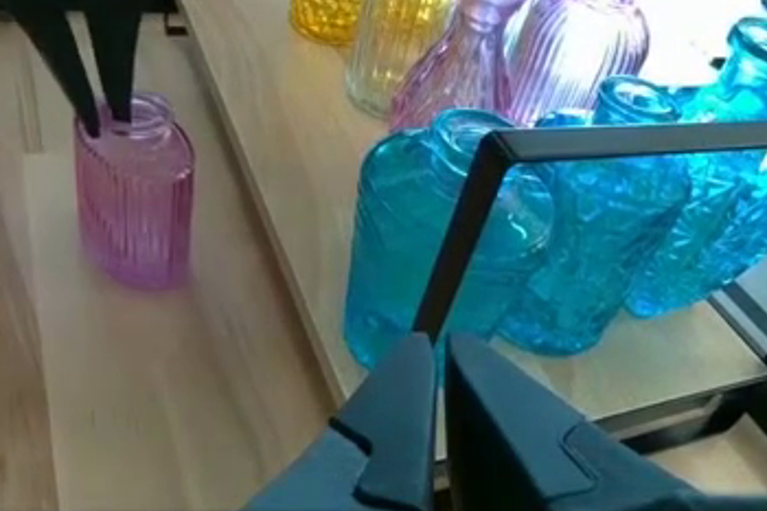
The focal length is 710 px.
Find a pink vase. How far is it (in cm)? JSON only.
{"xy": [134, 165], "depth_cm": 30.1}
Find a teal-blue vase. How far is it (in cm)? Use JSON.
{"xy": [759, 187], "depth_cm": 26.8}
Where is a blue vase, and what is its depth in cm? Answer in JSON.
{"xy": [417, 161], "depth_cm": 23.3}
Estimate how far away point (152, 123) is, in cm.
31.2
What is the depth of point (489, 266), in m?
0.226
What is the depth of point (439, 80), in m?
0.337
